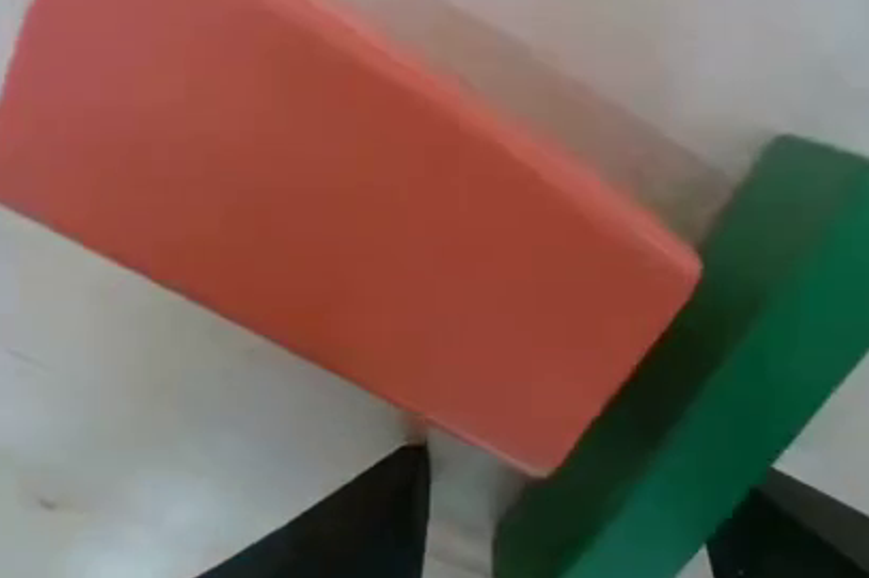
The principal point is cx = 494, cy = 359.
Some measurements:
where's the green bar relative to the fingertips? xyz in millimeters, axes x right, y down, z forward Answer: (15, -13, -30)
